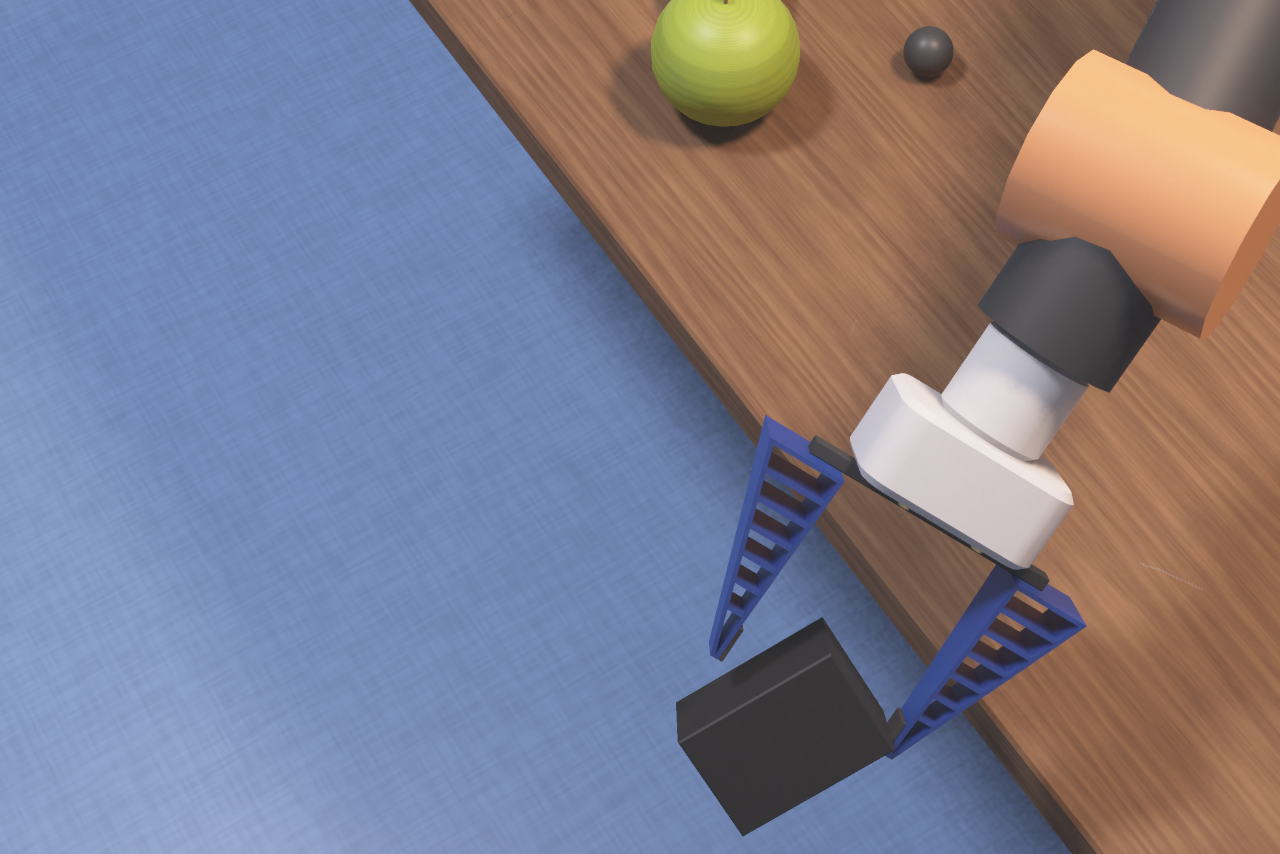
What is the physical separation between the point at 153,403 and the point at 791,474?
3.676 ft

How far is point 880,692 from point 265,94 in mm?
871

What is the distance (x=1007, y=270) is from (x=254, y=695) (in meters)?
1.022

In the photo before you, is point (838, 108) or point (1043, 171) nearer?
point (1043, 171)

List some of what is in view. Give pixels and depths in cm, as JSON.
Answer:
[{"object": "box", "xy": [782, 727], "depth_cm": 78.7}]

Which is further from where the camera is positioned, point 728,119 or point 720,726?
point 728,119

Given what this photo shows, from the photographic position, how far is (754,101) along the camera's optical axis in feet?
3.418

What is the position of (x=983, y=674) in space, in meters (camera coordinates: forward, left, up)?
(0.804, -0.140, -0.101)

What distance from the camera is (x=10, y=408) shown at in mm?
1781

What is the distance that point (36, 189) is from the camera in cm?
191.5

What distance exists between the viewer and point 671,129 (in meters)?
1.084

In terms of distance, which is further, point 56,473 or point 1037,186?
point 56,473

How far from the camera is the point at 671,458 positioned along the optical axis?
173.1 centimetres

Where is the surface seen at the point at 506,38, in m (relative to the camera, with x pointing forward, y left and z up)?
(1.123, 0.076, 0.221)

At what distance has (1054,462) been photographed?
964mm

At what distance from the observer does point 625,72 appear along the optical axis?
1.107 meters

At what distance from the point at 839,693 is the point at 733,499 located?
92.5 cm

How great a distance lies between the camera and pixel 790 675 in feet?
2.568
